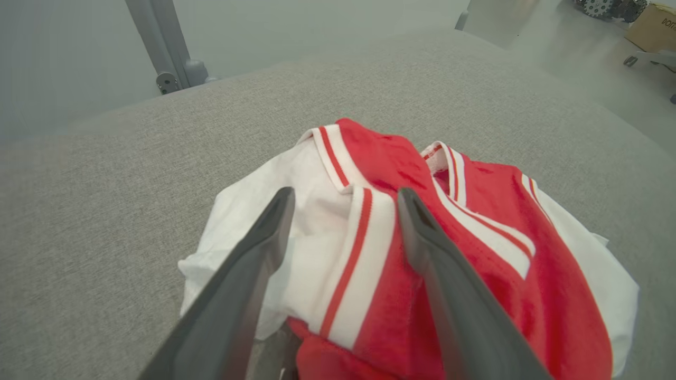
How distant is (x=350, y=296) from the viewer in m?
0.094

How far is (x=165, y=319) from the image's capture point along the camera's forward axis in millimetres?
136

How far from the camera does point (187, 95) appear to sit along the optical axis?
0.276m

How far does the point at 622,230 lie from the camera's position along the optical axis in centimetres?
22.7

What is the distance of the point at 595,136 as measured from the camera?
31.1 centimetres

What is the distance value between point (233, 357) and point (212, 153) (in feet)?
0.599

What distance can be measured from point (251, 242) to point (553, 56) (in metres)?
2.318

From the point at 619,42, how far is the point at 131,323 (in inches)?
130.07

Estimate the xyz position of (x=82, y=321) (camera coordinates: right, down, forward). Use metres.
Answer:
(-0.137, 0.075, 0.130)

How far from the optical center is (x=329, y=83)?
298 millimetres

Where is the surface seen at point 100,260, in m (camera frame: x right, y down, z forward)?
(-0.143, 0.048, 0.150)

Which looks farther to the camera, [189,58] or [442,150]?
[189,58]

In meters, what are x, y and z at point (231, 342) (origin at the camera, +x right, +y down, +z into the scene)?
(-0.025, 0.037, 0.059)

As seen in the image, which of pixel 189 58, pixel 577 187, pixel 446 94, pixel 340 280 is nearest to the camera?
pixel 340 280

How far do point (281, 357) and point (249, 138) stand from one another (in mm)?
166

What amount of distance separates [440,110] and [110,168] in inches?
12.27

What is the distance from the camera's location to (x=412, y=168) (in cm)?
13.5

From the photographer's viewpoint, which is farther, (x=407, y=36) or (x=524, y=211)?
(x=407, y=36)

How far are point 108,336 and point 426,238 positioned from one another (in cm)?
16.7

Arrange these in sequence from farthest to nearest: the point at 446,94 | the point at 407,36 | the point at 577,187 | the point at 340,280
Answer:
the point at 407,36 > the point at 446,94 > the point at 577,187 > the point at 340,280

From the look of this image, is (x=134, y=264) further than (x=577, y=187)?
No

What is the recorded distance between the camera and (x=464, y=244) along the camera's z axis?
4.28 inches

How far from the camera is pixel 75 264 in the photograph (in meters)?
0.147
